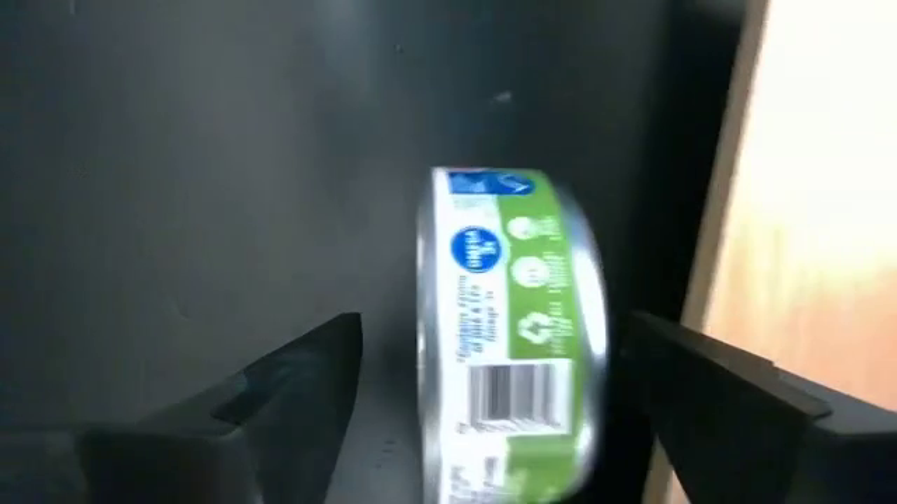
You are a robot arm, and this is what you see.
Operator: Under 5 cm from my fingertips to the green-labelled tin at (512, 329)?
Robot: yep
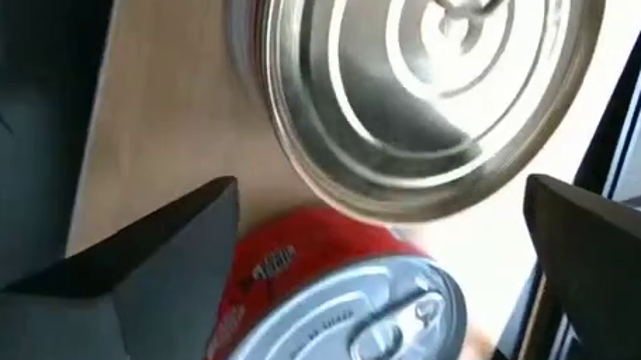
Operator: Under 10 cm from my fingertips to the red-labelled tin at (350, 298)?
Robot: yep
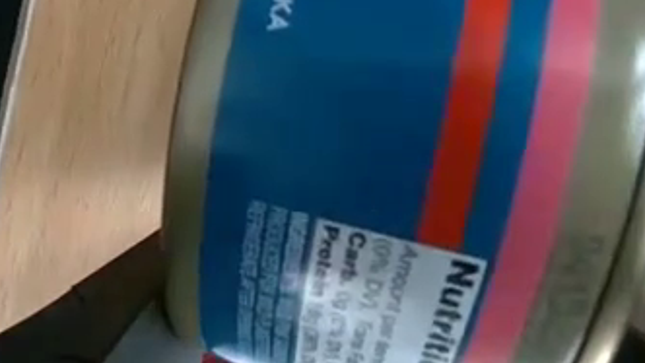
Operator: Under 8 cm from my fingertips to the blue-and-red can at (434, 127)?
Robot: yep
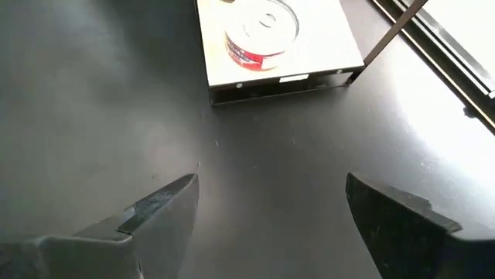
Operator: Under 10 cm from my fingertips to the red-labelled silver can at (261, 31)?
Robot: nope
